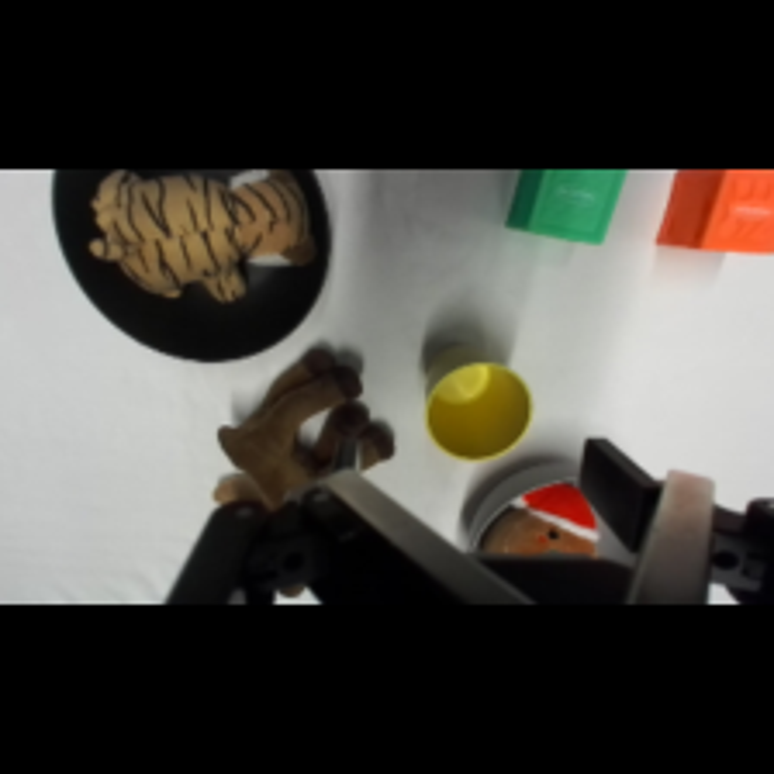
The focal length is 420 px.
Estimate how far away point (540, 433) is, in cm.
40.4
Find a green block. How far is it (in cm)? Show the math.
Position in the image: (564, 202)
Edges: (520, 189), (614, 209)
Apparent size = √((614 - 520)² + (209 - 189)²) = 96 px
Physical size ≈ 6.6 cm
Depth = focal length × physical size / apparent size = 420 × 6.6 / 96 = 28.9 cm
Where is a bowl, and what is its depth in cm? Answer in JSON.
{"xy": [205, 333], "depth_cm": 32.5}
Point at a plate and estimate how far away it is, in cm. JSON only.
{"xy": [492, 502], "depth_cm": 40.6}
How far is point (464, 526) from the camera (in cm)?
44.0
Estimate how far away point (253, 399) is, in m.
0.383
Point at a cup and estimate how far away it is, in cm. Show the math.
Position in the image: (478, 409)
Edges: (446, 452), (499, 363)
Apparent size = √((499 - 446)² + (452 - 363)²) = 104 px
Physical size ≈ 8.6 cm
Depth = focal length × physical size / apparent size = 420 × 8.6 / 104 = 34.7 cm
